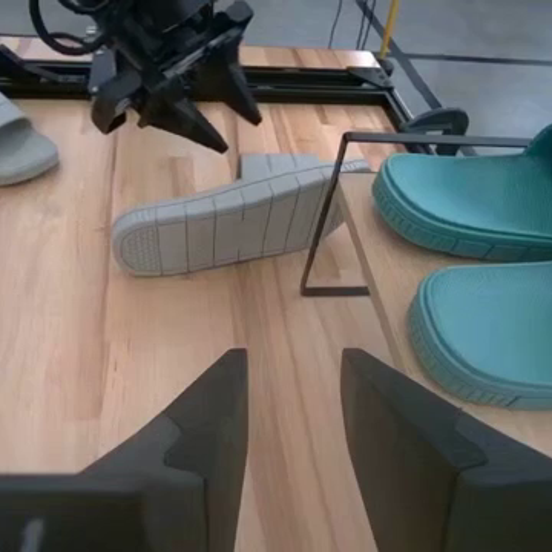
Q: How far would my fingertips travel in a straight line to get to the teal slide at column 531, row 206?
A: Roughly 29.8 centimeters
